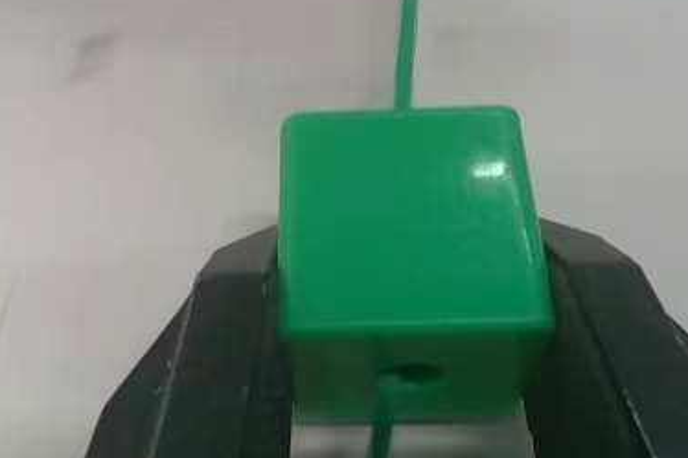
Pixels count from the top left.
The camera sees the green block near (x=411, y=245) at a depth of 7.7cm.
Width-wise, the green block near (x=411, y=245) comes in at 2.8cm.
